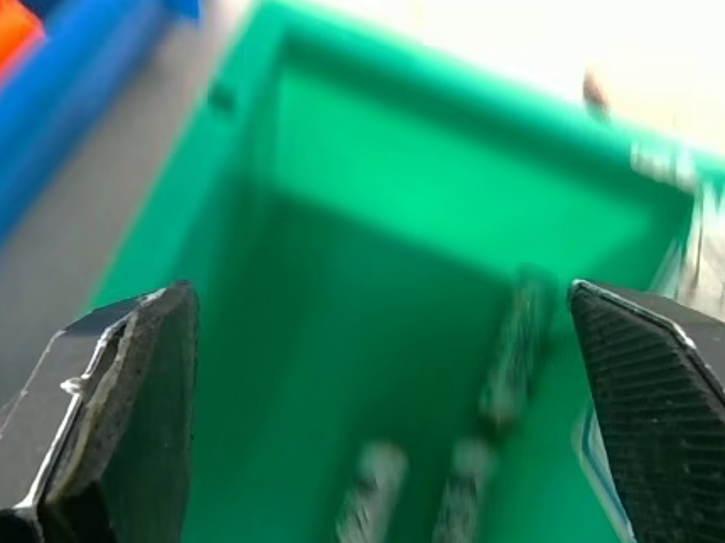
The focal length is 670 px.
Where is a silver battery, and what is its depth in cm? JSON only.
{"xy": [511, 368], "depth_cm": 19.7}
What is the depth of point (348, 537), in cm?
17.9
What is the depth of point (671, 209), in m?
0.163
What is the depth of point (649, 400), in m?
0.077
